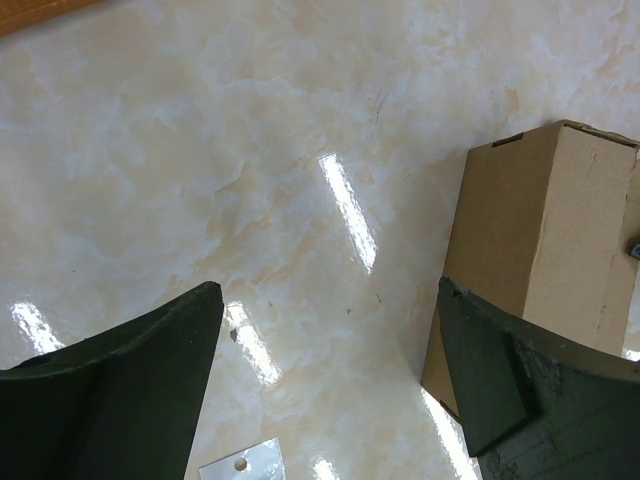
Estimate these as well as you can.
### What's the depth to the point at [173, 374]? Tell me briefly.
From the lens, the point at [173, 374] is about 10 cm away.

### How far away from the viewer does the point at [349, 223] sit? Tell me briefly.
The camera sees the point at [349, 223] at a depth of 26 cm.

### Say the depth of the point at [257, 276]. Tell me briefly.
The point at [257, 276] appears at a camera distance of 24 cm.

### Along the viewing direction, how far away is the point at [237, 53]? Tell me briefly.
The camera is separated from the point at [237, 53] by 23 cm.

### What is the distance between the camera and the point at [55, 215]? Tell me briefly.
The z-distance from the camera to the point at [55, 215] is 21 cm.

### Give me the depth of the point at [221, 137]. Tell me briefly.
The point at [221, 137] is at a depth of 23 cm.

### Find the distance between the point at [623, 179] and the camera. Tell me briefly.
The camera is separated from the point at [623, 179] by 21 cm.

